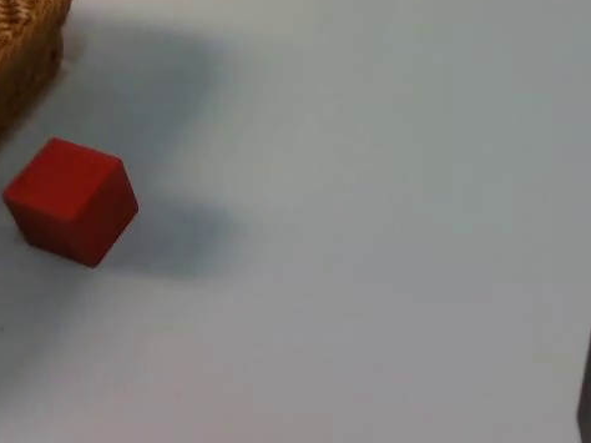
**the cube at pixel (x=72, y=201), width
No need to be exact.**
The cube at pixel (x=72, y=201) measures 3 inches across.

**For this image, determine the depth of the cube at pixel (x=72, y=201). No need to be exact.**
The cube at pixel (x=72, y=201) appears at a camera distance of 17 inches.

